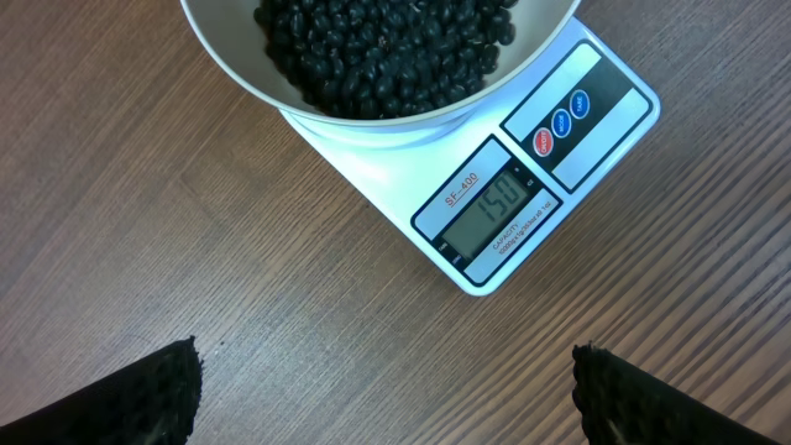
the display width across	2.1cm.
length (the display)	5.1cm.
the display depth value	22.3cm.
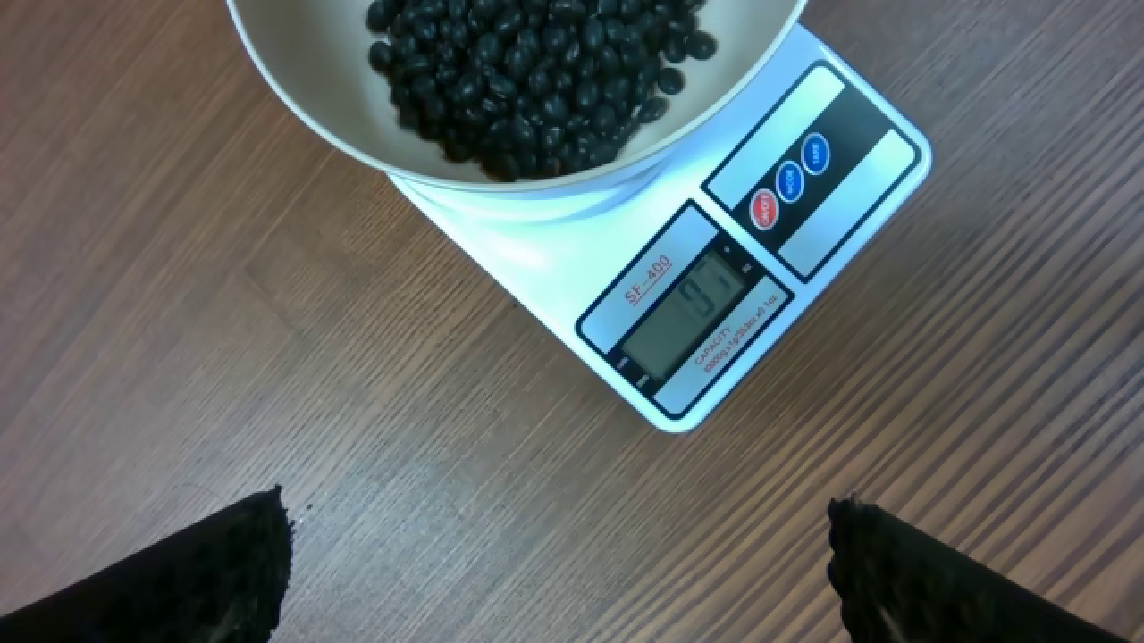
the white bowl depth value	18.6cm.
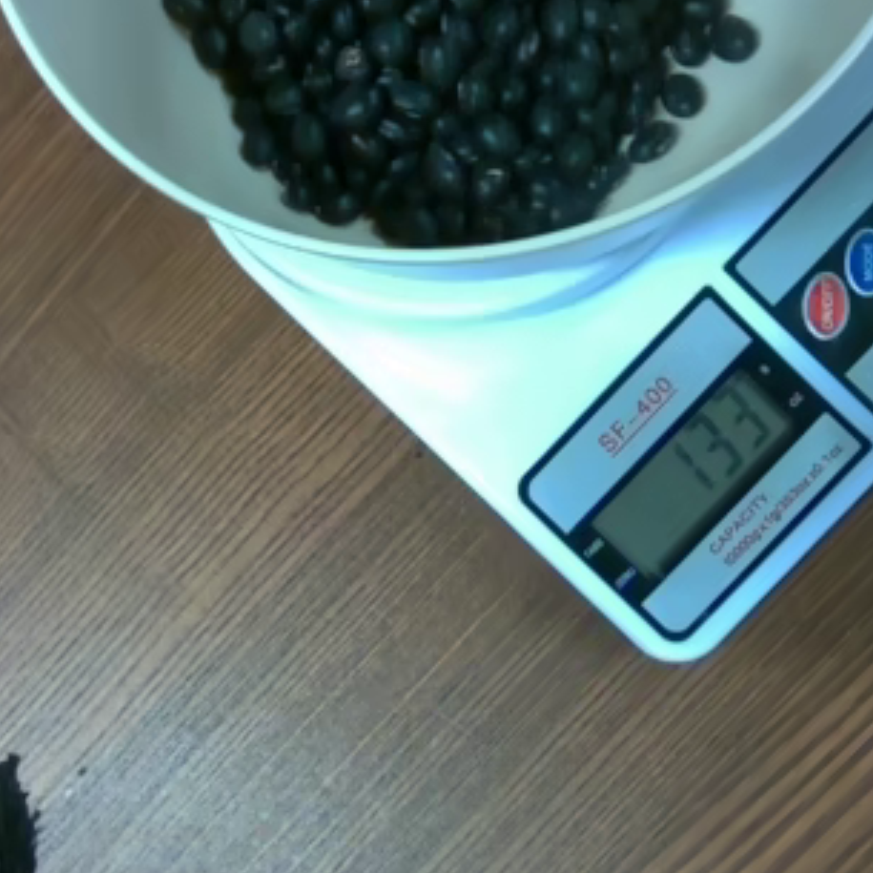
the scale depth value	22.2cm.
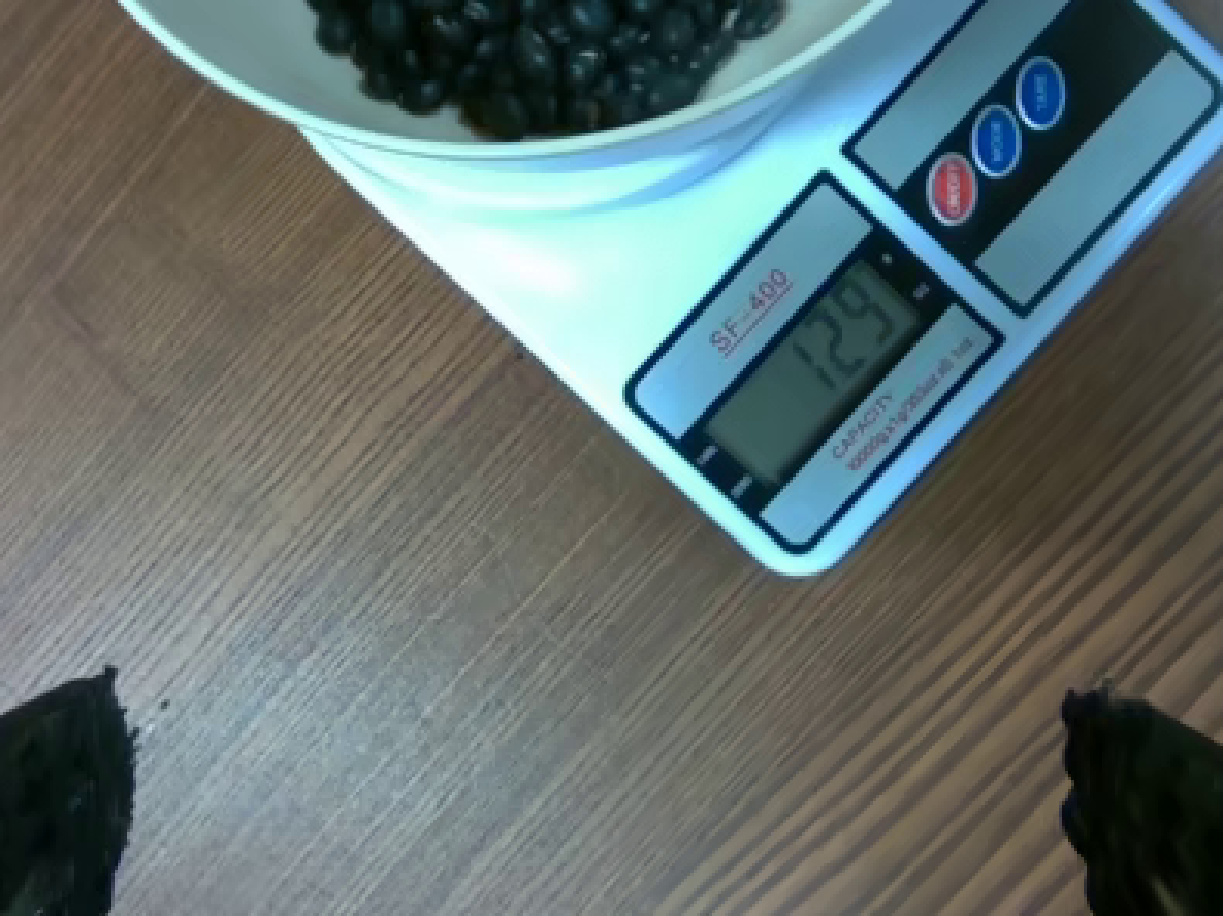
the scale depth value	22.3cm.
